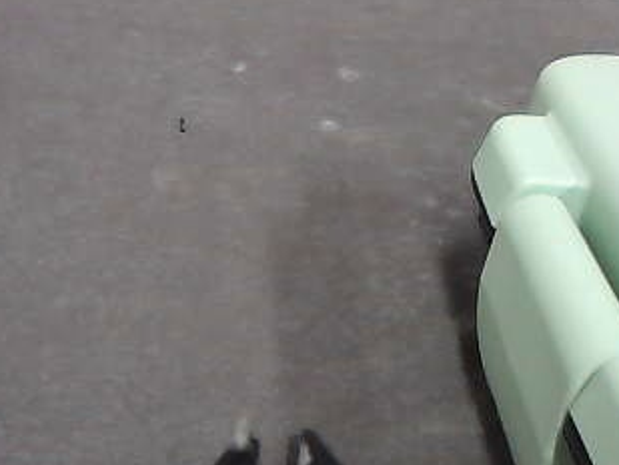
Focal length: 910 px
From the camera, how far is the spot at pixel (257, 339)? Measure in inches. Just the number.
12.7

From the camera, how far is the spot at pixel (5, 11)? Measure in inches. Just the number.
22.4

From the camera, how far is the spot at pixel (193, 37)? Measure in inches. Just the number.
22.1

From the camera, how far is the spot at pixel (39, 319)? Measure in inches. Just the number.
12.6

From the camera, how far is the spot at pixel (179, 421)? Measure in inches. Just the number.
11.2

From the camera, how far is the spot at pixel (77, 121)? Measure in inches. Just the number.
17.8

